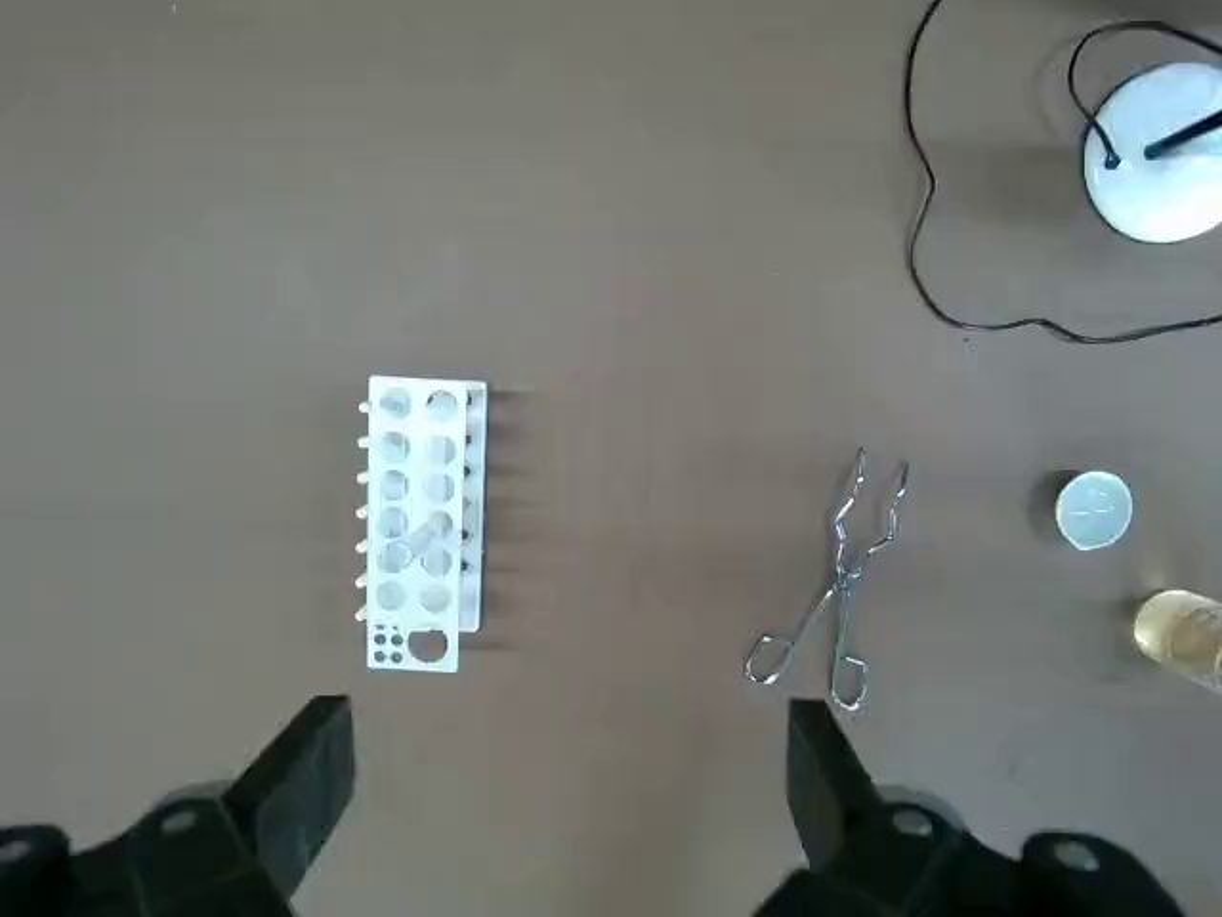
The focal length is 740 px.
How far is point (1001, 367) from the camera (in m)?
0.63
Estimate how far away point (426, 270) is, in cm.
62.3
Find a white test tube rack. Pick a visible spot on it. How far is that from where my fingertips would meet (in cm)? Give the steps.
Where the fingertips would meet: at (575, 709), depth ≈ 15.6 cm
White test tube rack: at (424, 526), depth ≈ 55.1 cm
Ahead = object depth - fingertip depth = 55.1 - 15.6 = 39.5 cm
Right of the fingertips ≈ -13.3 cm
Down from the fingertips ≈ -0.8 cm
Straight-line distance = √(ahead² + right² + down²) = √(39.5² + (-13.3)² + (-0.8)²) = 41.7 cm
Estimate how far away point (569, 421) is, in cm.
63.9
